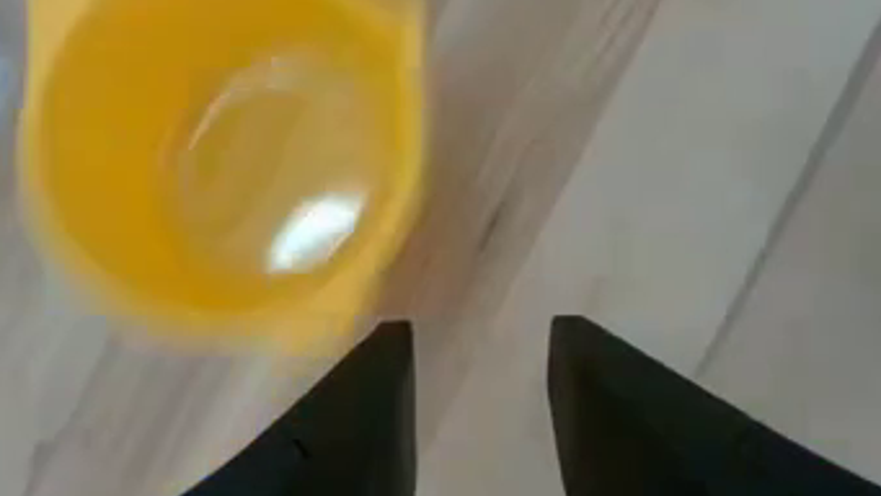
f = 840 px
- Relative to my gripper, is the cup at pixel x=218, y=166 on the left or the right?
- Left!
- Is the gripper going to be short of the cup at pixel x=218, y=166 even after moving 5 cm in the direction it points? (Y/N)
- Y
